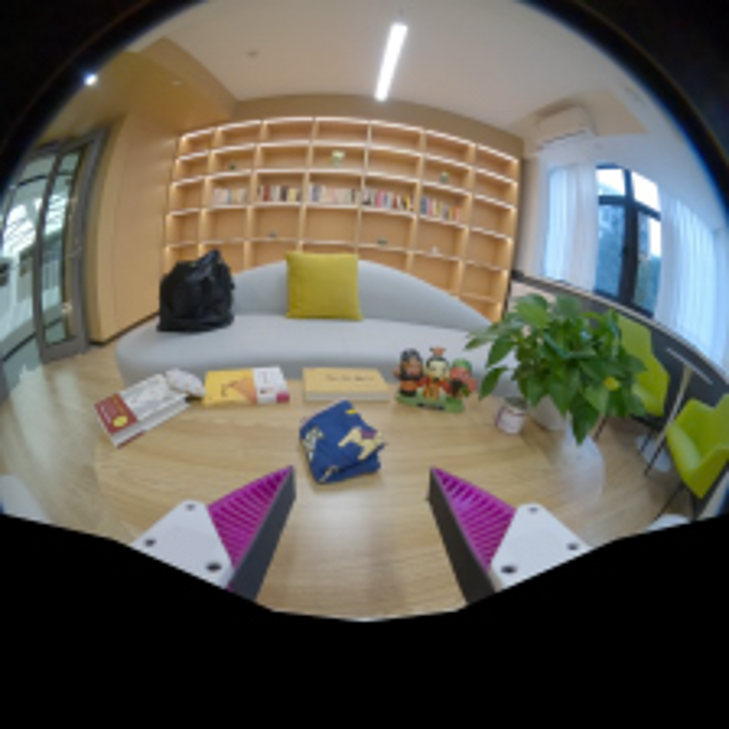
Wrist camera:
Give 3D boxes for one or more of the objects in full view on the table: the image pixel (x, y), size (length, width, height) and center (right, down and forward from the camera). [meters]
- folded blue cloth: [336, 440], [0.122, 0.113, 0.063], [-0.046, 0.136, 0.473] m

